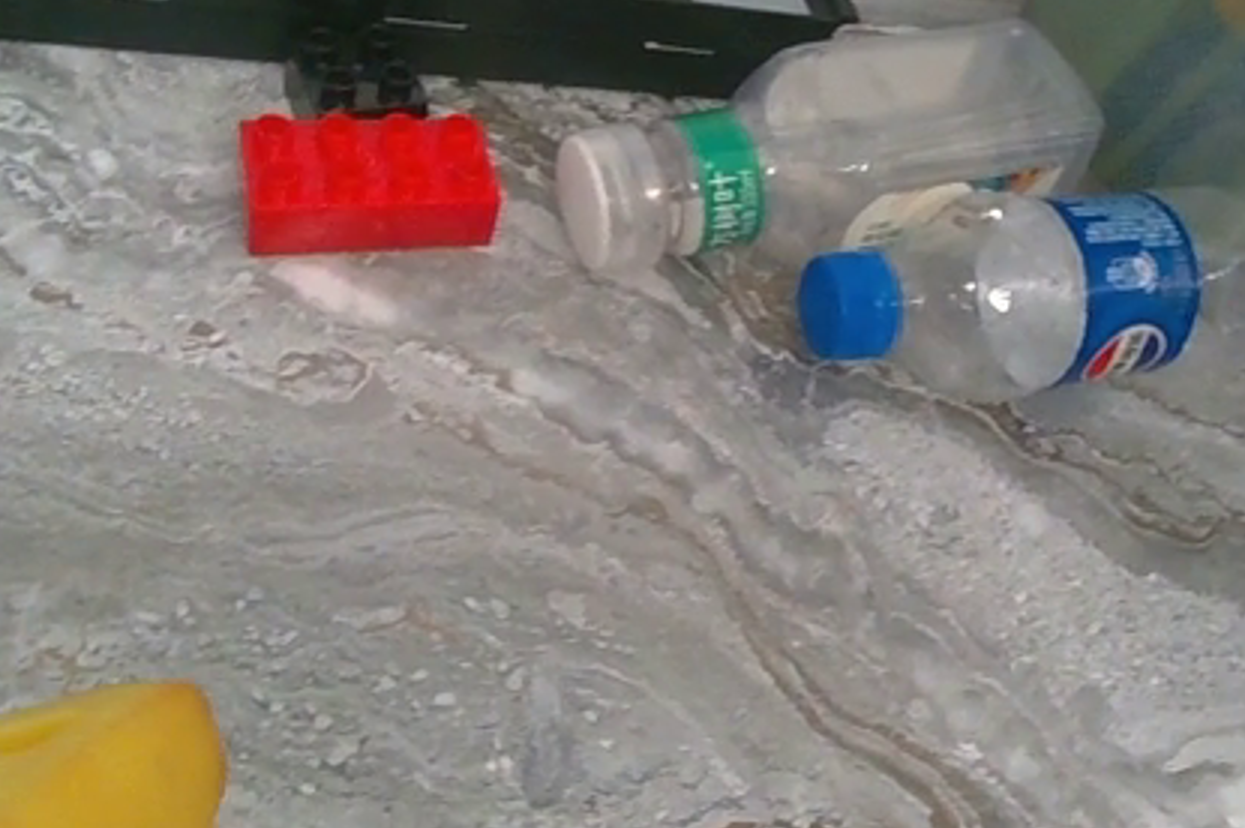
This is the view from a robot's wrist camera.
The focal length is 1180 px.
> If the red block at (334, 181) and the white cap at (613, 202) swapped places, which one would move rightward in the picture, the red block at (334, 181) or the white cap at (613, 202)?
the red block
> Which of the white-capped bottle at (826, 148) or the blue-capped bottle at (1006, 298) survives longer if the picture is cropped downward from its top?
the blue-capped bottle
> Suppose a life-size photo of the red block at (334, 181) is scaled to the real-world size of the white-capped bottle at (826, 148). Does it get enlarged?
yes
> From one position equally far from both, which of the red block at (334, 181) or the white-capped bottle at (826, 148) would only fit entirely in the frame at a wider zoom?
the white-capped bottle
> To get the red block at (334, 181) out of the picture by the longest sideways route, do I slide it left or right?
right
> Relative to the white-capped bottle at (826, 148), is steering to the right a move toward or away from it?
toward
